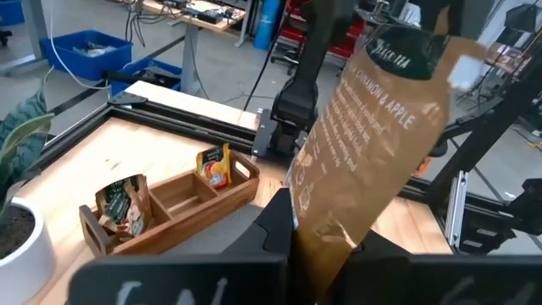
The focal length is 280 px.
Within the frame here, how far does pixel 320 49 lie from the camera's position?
0.45 metres

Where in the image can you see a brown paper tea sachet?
(373,144)

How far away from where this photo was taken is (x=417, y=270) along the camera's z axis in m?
0.04

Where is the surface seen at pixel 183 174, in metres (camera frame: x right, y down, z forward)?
(-0.140, 0.030, 0.425)

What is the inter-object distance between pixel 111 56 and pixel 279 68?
2.14 metres

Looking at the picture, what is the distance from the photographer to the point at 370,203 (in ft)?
0.20

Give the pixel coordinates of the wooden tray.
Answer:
(170, 207)

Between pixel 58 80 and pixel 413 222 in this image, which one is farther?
pixel 58 80

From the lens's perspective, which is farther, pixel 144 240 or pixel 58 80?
pixel 58 80

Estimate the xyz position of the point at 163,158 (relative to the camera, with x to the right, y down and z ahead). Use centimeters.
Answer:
(-20.4, 0.6, 51.1)

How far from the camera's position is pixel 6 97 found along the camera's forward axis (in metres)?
1.79

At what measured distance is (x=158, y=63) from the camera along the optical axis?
2371 mm

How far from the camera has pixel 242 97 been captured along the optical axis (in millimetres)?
2771

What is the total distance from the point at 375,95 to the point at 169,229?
1.120 feet

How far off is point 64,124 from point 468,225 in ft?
6.93

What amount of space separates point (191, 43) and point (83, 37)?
1217 mm

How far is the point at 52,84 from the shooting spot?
2.04 metres

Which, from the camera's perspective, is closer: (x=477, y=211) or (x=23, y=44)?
(x=477, y=211)

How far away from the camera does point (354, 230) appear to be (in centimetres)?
6.4
